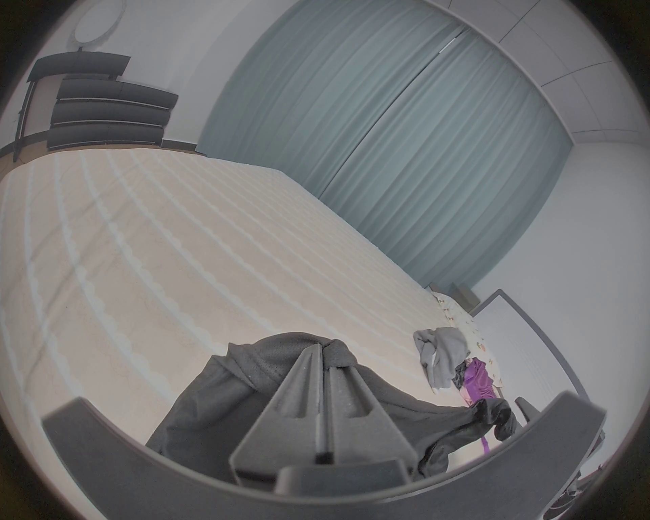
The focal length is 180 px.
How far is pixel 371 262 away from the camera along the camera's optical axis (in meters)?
0.833

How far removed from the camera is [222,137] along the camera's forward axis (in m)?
1.463

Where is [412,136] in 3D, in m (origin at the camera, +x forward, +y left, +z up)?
(1.128, -0.702, 0.984)

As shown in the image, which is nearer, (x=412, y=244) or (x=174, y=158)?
(x=174, y=158)

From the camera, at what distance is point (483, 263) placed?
133.0 centimetres

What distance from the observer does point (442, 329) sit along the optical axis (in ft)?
1.560

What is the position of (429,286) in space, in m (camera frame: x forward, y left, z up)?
(1.541, -1.025, -0.263)

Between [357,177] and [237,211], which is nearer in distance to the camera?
[237,211]

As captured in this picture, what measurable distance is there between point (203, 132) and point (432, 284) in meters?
2.969

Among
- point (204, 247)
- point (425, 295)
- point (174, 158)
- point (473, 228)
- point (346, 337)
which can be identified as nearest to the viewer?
point (204, 247)

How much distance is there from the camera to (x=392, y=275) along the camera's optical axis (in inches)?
35.54

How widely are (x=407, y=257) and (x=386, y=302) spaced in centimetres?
106.6

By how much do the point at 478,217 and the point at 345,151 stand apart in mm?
1293

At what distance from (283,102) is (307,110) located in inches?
10.31

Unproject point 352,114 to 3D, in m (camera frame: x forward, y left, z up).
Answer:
(1.168, -0.230, 1.183)

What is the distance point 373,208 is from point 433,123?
888 mm

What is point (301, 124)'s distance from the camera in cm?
127.8

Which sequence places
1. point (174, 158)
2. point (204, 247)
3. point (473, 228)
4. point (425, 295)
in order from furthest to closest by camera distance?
point (473, 228), point (425, 295), point (174, 158), point (204, 247)

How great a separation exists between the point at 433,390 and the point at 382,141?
156.0cm

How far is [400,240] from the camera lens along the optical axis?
57.32 inches

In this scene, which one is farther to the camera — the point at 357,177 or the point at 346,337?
the point at 357,177

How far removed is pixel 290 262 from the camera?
1.341 feet

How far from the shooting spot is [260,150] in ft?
4.725
